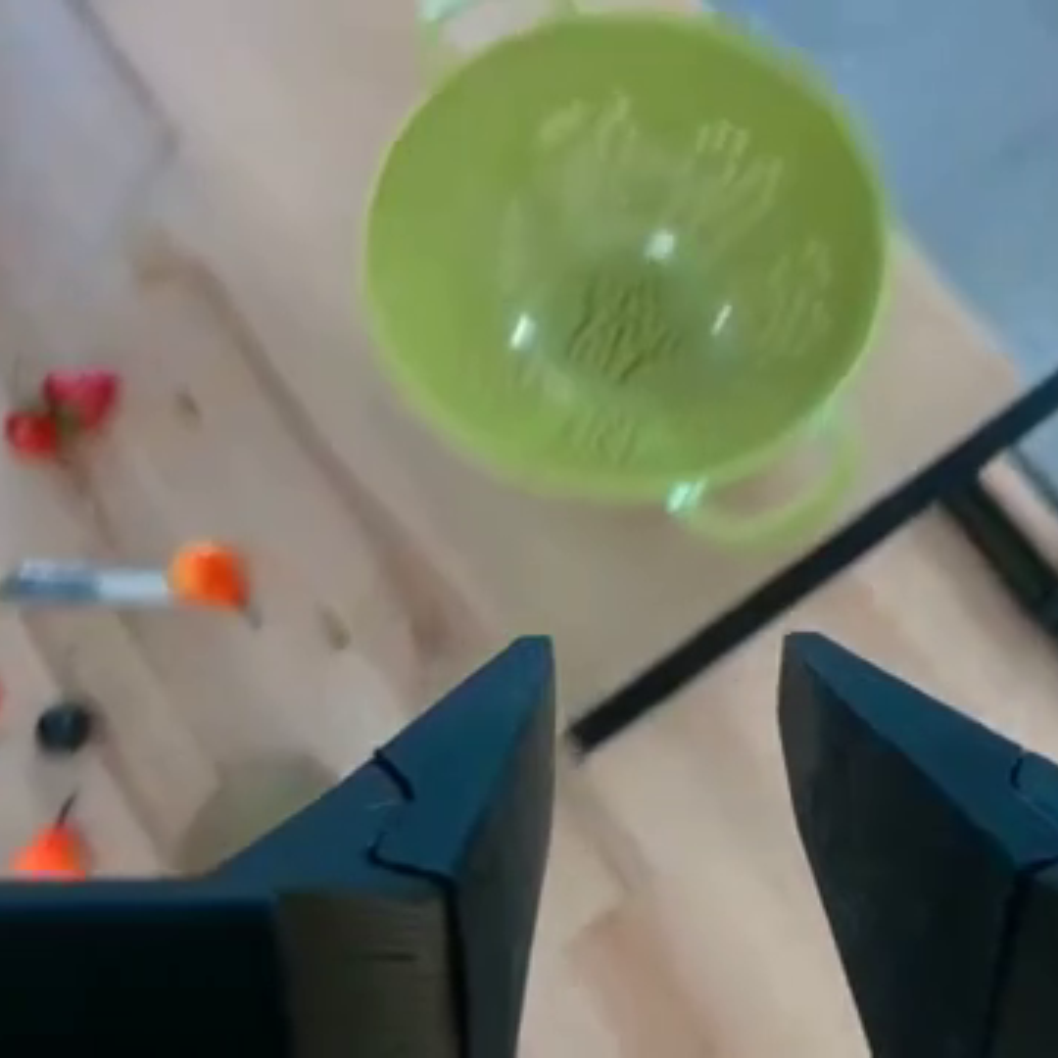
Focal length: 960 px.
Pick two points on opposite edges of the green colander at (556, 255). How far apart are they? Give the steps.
True size ≈ 14.7 cm
Endpoints: (369, 229), (875, 302)
Apparent size = √((875 − 369)² + (302 − 229)²) = 511 px
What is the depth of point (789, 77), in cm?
28.2
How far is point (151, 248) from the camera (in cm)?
51.5
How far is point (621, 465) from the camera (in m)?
0.283
